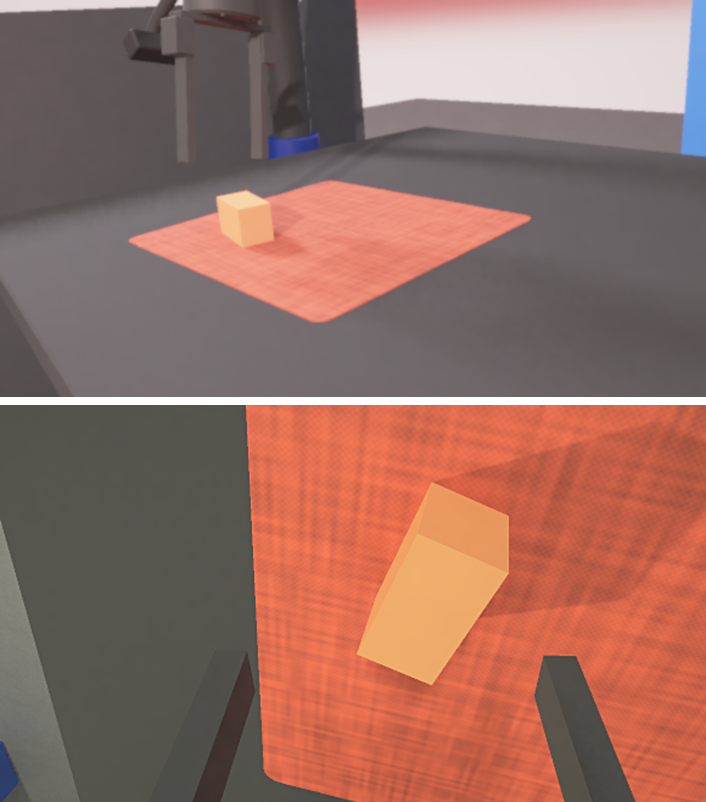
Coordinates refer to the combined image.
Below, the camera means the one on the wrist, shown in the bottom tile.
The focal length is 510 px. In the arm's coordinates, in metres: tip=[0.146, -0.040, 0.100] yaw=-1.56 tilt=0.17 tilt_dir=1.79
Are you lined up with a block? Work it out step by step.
Block: pixel (437, 584)
Going straight down, the gripper lands at: (415, 587)
Gap right in the image ≈ 0.007 m
Gap up in the image ≈ 0.003 m
Image right, in the arm's axes = (cos(yaw), sin(yaw)) = (cos(-1.56), sin(-1.56)) = (0.011, -1.000)
Image up, in the arm's axes = (-sin(yaw), cos(yaw)) = (1.000, 0.011)
Move = gap right × image right + gap up × image up = 0.007 × (0.011, -1.000) + 0.003 × (1.000, 0.011) = (0.003, -0.007) m
Target = tip + move = (0.146, -0.040) + (0.003, -0.007) = (0.149, -0.047) m
Distance to move = √(0.003² + (-0.007)²) = 0.008 m
Lined up (within 0.02 m)? 0.008 < 0.02, so yes
